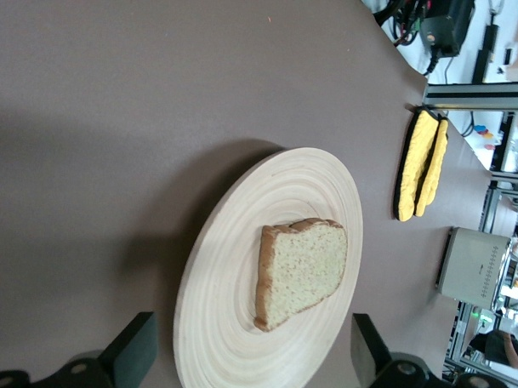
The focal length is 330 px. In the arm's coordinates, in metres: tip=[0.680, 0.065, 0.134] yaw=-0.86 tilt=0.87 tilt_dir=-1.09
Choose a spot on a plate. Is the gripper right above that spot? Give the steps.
Plate: at (222, 341)
Spot straight below the gripper: (125, 261)
Error right in the picture ≈ 0.072 m
Error up in the picture ≈ -0.106 m
Picture right, in the arm's axes = (cos(yaw), sin(yaw)) = (cos(-0.86), sin(-0.86)) = (0.652, -0.758)
Picture up, in the arm's axes = (-sin(yaw), cos(yaw)) = (0.758, 0.652)
Move = error right × picture right + error up × picture up = 0.072 × (0.652, -0.758) + (-0.106) × (0.758, 0.652) = (-0.033, -0.124) m
Goal = tip + move = (0.680, 0.065) + (-0.033, -0.124) = (0.647, -0.059) m
Distance to move = √((-0.033)² + (-0.124)²) = 0.128 m
Lined up (within 0.02 m)? 0.128 ≥ 0.02, so no
